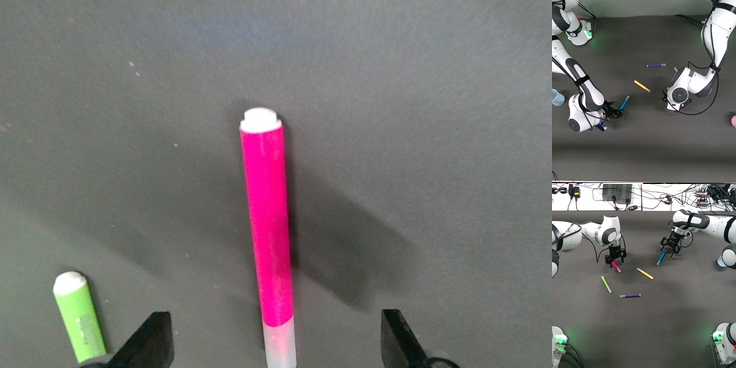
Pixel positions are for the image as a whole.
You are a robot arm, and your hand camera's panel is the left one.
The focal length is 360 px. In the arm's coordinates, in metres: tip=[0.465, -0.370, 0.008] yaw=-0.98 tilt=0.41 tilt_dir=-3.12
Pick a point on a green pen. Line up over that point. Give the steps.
Green pen: pixel (80, 315)
Spot straight below the gripper: (280, 325)
Offset right in the picture ≈ -0.121 m
Offset up in the picture ≈ -0.020 m (as if seen from straight overhead; perspective puts the point's pixel above the landing spot)
Picture right, in the arm's axes = (cos(yaw), sin(yaw)) = (cos(-0.98), sin(-0.98)) = (0.557, -0.830)
Picture up, in the arm's axes = (-sin(yaw), cos(yaw)) = (0.830, 0.557)
Move = offset right × picture right + offset up × picture up = -0.121 × (0.557, -0.830) + (-0.020) × (0.830, 0.557) = (-0.084, 0.089) m
Goal = tip + move = (0.465, -0.370) + (-0.084, 0.089) = (0.381, -0.281) m
Distance to move = √((-0.084)² + 0.089²) = 0.122 m
Lined up before moving (within 0.02 m)? 0.122 ≥ 0.02, so no
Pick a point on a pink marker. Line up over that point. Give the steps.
Pink marker: pixel (268, 249)
Spot straight below the gripper: (280, 325)
Offset right in the picture ≈ -0.003 m
Offset up in the picture ≈ 0.044 m
Picture right, in the arm's axes = (cos(yaw), sin(yaw)) = (cos(-0.98), sin(-0.98)) = (0.557, -0.830)
Picture up, in the arm's axes = (-sin(yaw), cos(yaw)) = (0.830, 0.557)
Move = offset right × picture right + offset up × picture up = -0.003 × (0.557, -0.830) + 0.044 × (0.830, 0.557) = (0.035, 0.027) m
Goal = tip + move = (0.465, -0.370) + (0.035, 0.027) = (0.500, -0.343) m
Distance to move = √(0.035² + 0.027²) = 0.044 m
Lined up before moving (within 0.02 m)? 0.044 ≥ 0.02, so no
